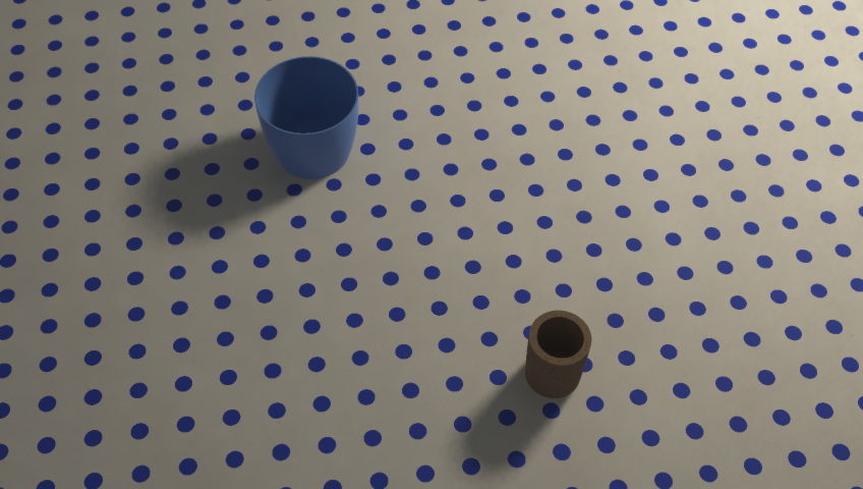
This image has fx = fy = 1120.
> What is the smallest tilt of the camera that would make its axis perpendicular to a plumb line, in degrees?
56°.
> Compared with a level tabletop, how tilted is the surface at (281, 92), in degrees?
83°.
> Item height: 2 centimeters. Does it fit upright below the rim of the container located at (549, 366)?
Yes.
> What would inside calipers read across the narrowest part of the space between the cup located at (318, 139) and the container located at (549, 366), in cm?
16 centimeters.
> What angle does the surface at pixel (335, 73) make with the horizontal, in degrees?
87°.
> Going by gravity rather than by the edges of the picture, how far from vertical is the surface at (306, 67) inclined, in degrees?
2°.
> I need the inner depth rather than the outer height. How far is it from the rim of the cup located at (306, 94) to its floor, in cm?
5 centimeters.
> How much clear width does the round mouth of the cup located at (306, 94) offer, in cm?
6 centimeters.
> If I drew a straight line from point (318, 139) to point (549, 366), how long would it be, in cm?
19 centimeters.
